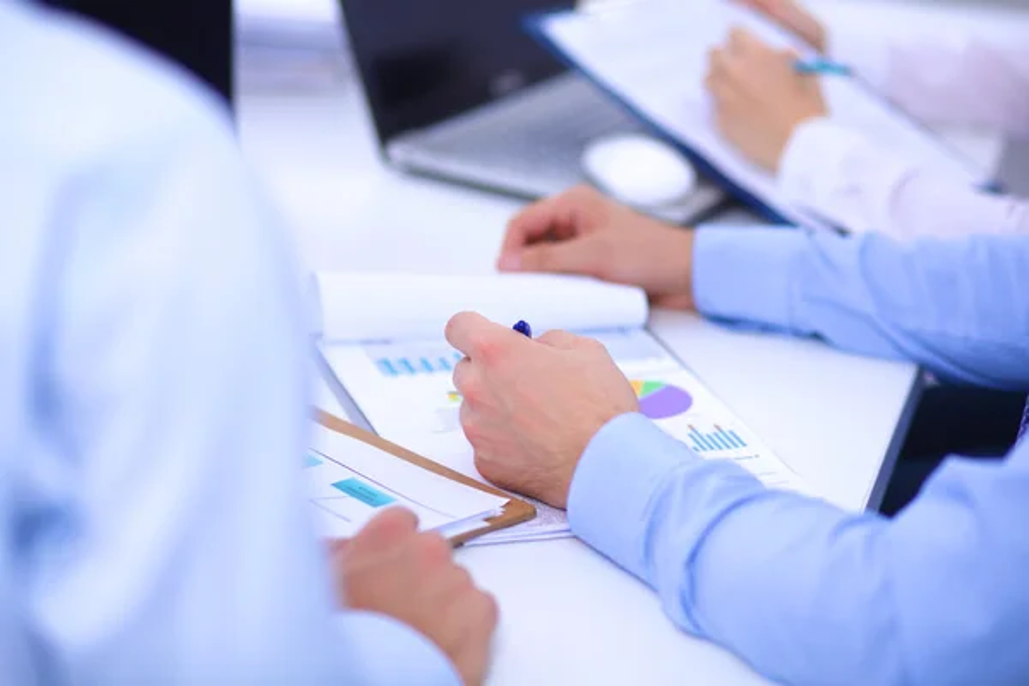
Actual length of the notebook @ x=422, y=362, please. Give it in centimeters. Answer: 32.1 cm
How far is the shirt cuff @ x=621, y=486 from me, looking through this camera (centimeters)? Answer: 91.7 cm
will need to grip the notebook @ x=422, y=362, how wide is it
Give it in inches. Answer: 6.7 in
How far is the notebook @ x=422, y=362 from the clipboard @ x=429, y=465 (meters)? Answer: 0.129 m
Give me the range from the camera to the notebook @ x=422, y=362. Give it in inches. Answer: 42.5 in
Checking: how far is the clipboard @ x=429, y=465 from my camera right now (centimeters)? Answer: 96.3 cm
